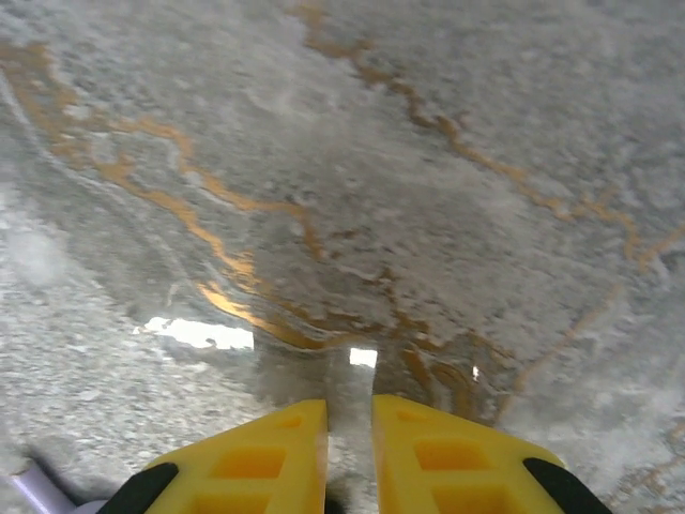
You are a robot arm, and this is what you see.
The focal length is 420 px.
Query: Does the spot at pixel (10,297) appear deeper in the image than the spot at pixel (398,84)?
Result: yes
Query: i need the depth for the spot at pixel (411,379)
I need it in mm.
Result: It's 89 millimetres away.
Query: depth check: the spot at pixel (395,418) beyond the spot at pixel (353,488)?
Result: no
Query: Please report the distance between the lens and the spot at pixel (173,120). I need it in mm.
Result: It's roughly 72 millimetres from the lens.
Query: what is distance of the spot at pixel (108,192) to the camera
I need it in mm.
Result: Approximately 78 millimetres.
